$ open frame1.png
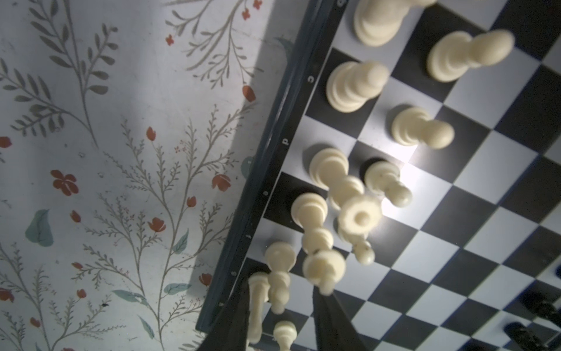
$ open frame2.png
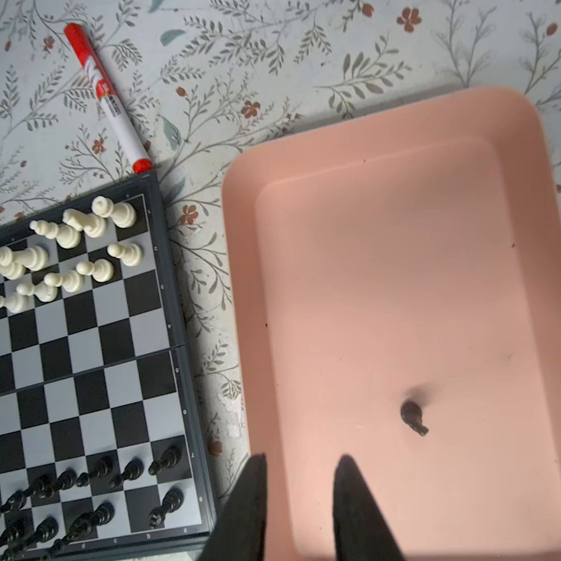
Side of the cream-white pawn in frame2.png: left.
